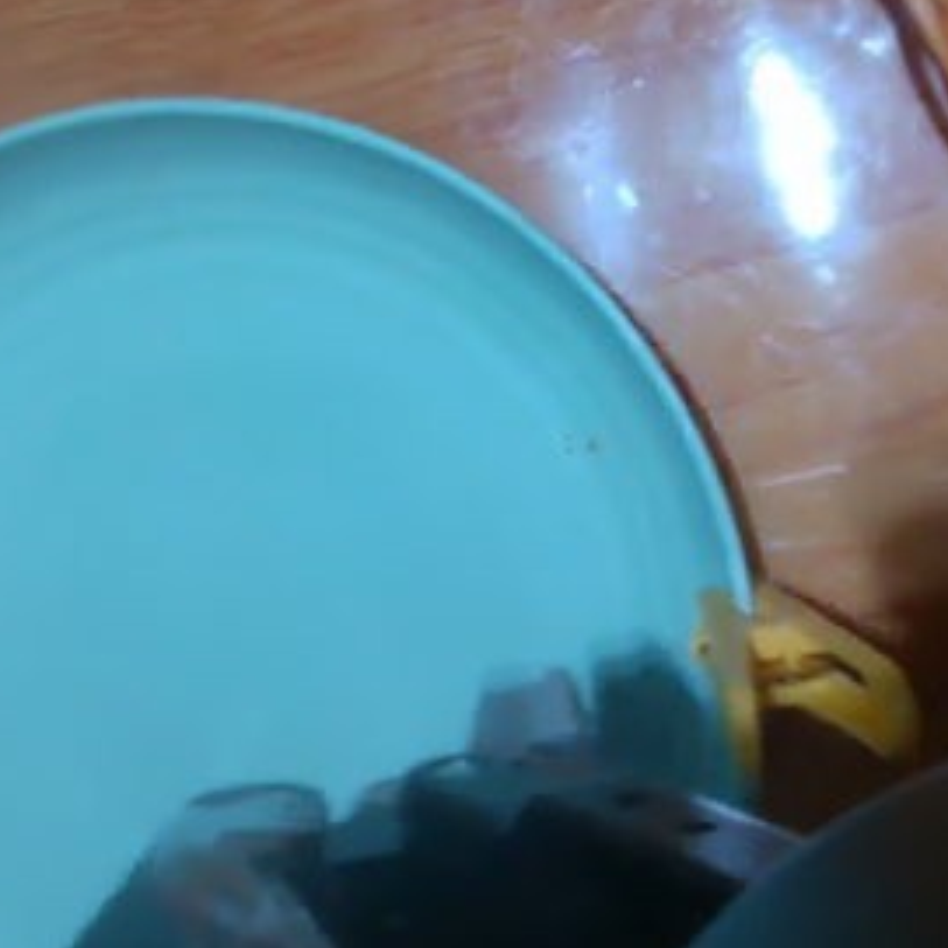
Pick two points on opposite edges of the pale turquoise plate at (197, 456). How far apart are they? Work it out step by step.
Actual size ≈ 12.4 cm
Edges: (67, 118), (229, 780)
Size in the image = √((229 - 67)² + (780 - 118)²) = 682 px
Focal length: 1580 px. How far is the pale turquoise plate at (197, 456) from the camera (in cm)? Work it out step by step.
Distance from the camera = focal length × actual size / size in the image = 1580 × 12.4 / 682 = 28.7 cm
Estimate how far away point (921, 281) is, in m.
0.274
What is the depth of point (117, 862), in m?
0.298
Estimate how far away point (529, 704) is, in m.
0.284
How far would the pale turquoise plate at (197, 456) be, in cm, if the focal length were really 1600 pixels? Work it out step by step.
Distance from the camera = focal length × actual size / size in the image = 1600 × 12.4 / 682 = 29.1 cm
